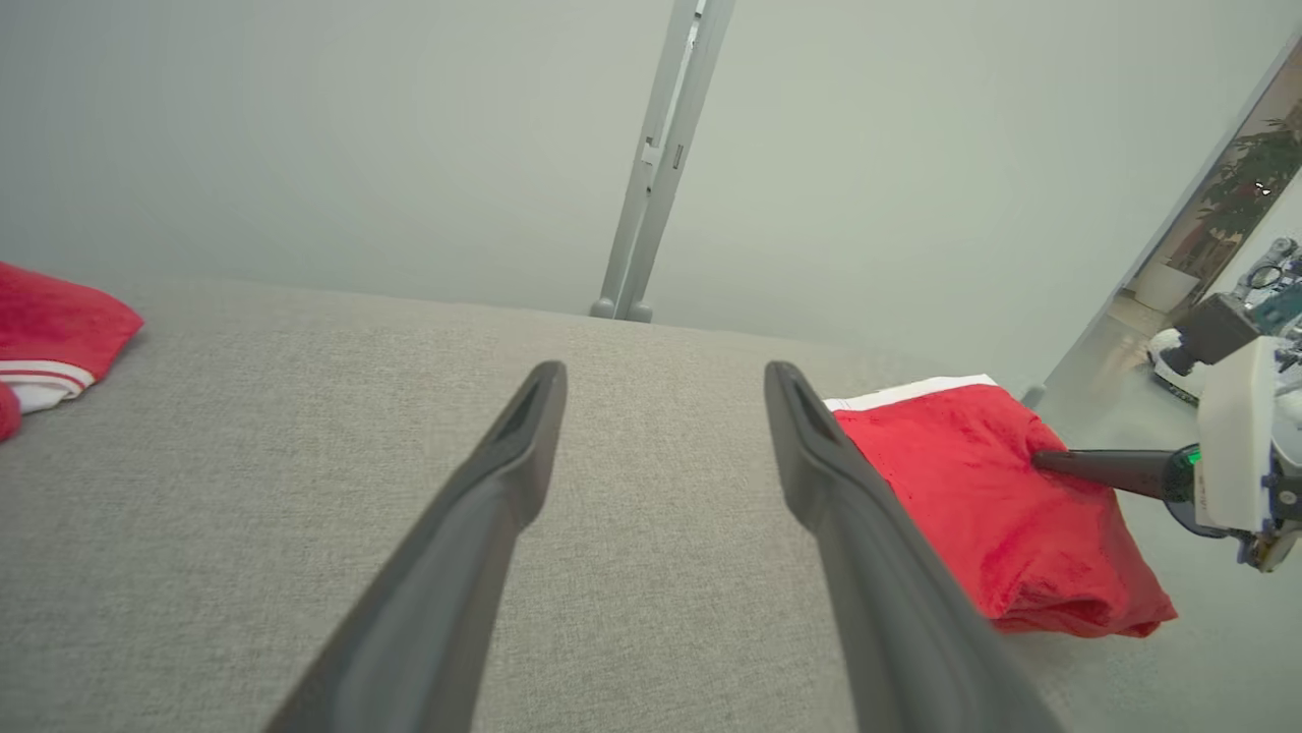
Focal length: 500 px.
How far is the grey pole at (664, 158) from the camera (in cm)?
74.5
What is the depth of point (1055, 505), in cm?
30.2
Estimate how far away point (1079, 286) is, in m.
0.998
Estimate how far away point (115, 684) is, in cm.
15.4
